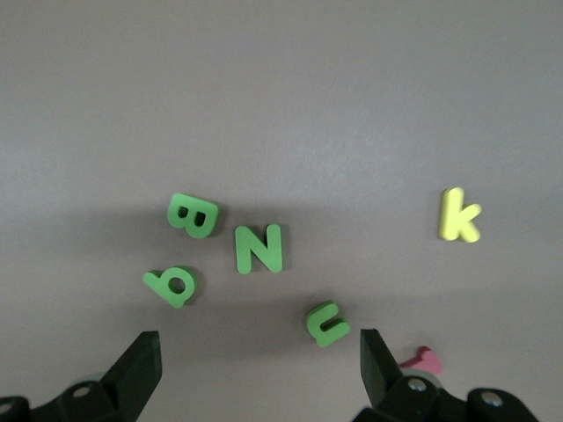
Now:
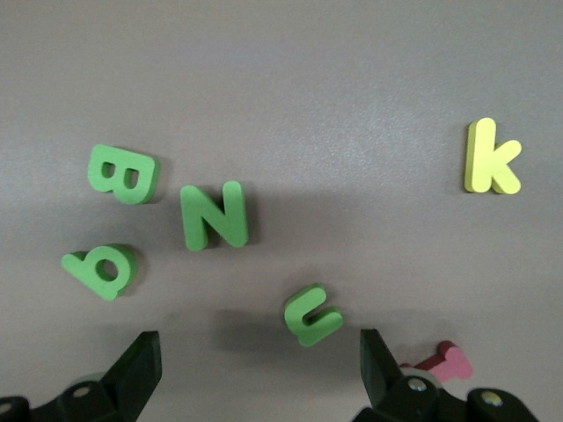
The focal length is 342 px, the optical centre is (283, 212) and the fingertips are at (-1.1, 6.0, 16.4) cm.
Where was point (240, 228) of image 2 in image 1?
[278, 258]
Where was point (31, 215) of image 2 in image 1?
[122, 242]
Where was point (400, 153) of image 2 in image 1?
[395, 209]
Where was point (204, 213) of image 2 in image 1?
[252, 246]
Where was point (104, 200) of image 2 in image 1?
[178, 234]
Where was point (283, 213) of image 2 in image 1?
[309, 248]
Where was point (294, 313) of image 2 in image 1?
[314, 322]
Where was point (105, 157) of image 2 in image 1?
[181, 203]
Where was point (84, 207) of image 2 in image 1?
[162, 238]
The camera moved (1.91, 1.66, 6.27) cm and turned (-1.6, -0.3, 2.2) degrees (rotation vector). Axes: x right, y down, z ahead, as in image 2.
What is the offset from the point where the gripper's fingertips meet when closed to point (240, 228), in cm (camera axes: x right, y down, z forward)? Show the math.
Same point in image 1: (278, 258)
Lens distortion: small
With the camera's turn undone = (278, 258) rotated by (1.6, 0.3, -2.2) degrees = (281, 248)
Parallax in x = 281 - 240 = 41 px
Pixels from centre = 281 - 283 = -2 px
Depth = (focal length × move right - pixels from centre × move ahead) / parallax = (342 × 1.91 - (-2) × 6.27) / 41 = (653.22 - (-12.54)) / 41 = 665.76 / 41 = 16.2 cm
Right of the camera = (x - centre x) × depth / focal length = (240 - 283) × 16.2 / 342 = -2.0 cm
Down from the camera = (y - centre y) × depth / focal length = (228 - 212) × 16.2 / 342 = 0.8 cm
Offset = (right, down, depth) - fingertips = (-2.0, 0.8, 16.2) - (-1.1, 6.0, 16.4) = (-0.9, -5.2, -0.2) cm
Would the fingertips close on that exact spot? no
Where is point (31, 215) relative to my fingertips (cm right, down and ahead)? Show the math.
Same point in image 1: (122, 242)
Lens distortion: small
With the camera's turn undone = (122, 242) rotated by (1.6, 0.3, -2.2) degrees = (126, 238)
Parallax in x = 126 - 31 = 95 px
Pixels from centre = 126 - 283 = -157 px
Depth = (focal length × move right - pixels from centre × move ahead) / parallax = (342 × 1.91 - (-157) × 6.27) / 95 = (653.22 - (-984.39)) / 95 = 1637.61 / 95 = 17.2 cm
Right of the camera ≈ -12.8 cm
Down from the camera ≈ 0.2 cm
Offset = (right, down, depth) - fingertips = (-12.8, 0.2, 17.2) - (-1.1, 6.0, 16.4) = (-11.7, -5.8, 0.8) cm
Would the fingertips close on that exact spot? no
